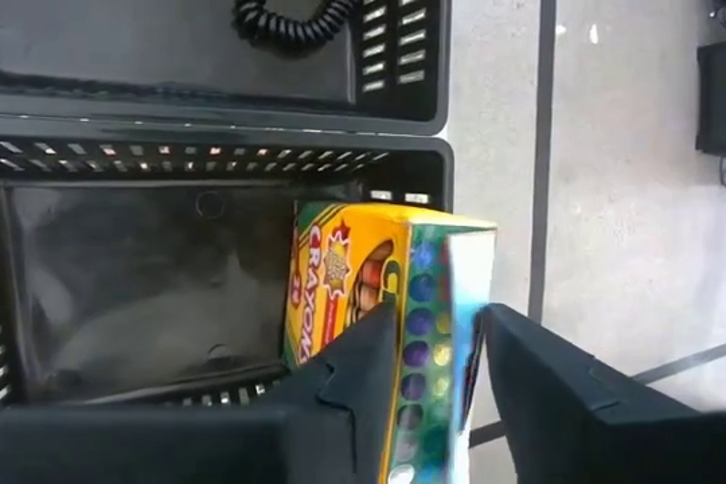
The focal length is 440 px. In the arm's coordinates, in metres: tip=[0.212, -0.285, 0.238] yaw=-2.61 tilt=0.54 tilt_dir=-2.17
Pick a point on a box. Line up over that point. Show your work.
Box: at (371, 249)
Where the gripper would land: (451, 319)
Gap right in the image: about -0.014 m
Gap up in the image: about 0.016 m
Image right, in the arm's axes = (cos(yaw), sin(yaw)) = (cos(-2.61), sin(-2.61)) = (-0.862, -0.507)
Image up, in the arm's axes = (-sin(yaw), cos(yaw)) = (0.507, -0.862)
Move = gap right * image right + gap up * image up = -0.014 * (-0.862, -0.507) + 0.016 * (0.507, -0.862) = (0.020, -0.007) m
Target = tip + move = (0.212, -0.285) + (0.020, -0.007) = (0.232, -0.292) m
Length of the move = sqrt(0.020^2 + (-0.007)^2) = 0.021 m
Lined up to begin with (within 0.02 m)? 0.021 >= 0.02, so no
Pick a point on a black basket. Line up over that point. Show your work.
Black basket: at (147, 61)
Where the gripper would land: (451, 319)
Gap right in the image: about -0.065 m
Gap up in the image: about 0.077 m
Image right, in the arm's axes = (cos(yaw), sin(yaw)) = (cos(-2.61), sin(-2.61)) = (-0.862, -0.507)
Image up, in the arm's axes = (-sin(yaw), cos(yaw)) = (0.507, -0.862)
Move = gap right * image right + gap up * image up = -0.065 * (-0.862, -0.507) + 0.077 * (0.507, -0.862) = (0.095, -0.033) m
Target = tip + move = (0.212, -0.285) + (0.095, -0.033) = (0.307, -0.318) m
Length of the move = sqrt(0.095^2 + (-0.033)^2) = 0.101 m
Lined up to begin with (within 0.02 m)? 0.101 >= 0.02, so no
